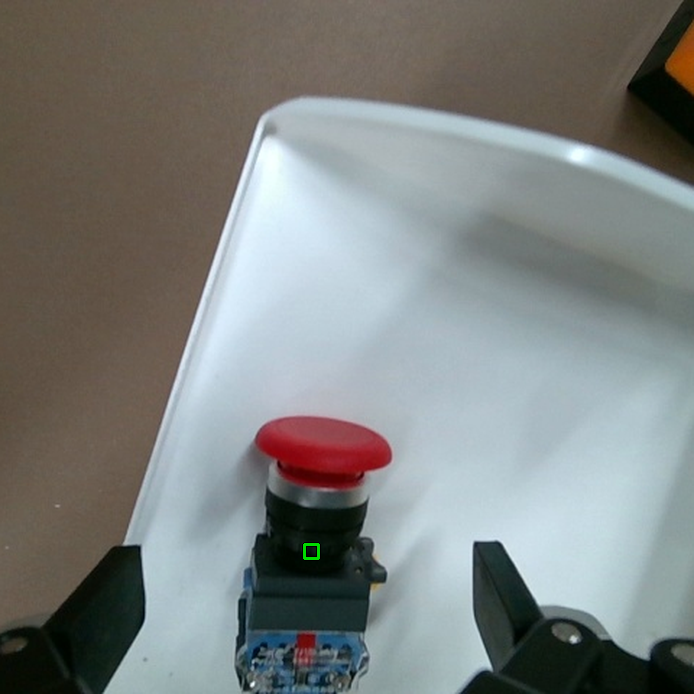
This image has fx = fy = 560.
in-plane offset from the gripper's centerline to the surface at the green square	2 millimeters right / 8 millimeters up
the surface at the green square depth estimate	147 millimeters
